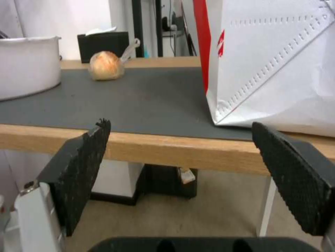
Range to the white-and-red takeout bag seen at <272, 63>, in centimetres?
The depth is 20.2 cm.

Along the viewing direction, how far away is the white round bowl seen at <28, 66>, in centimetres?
37.7 cm, roughly.

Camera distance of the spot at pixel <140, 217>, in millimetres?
Close to 1120 mm.

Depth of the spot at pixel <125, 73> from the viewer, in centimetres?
That's 55.5 cm.

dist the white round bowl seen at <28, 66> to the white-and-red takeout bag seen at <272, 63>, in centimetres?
About 47.3 cm.

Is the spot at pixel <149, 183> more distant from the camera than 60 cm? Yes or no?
yes

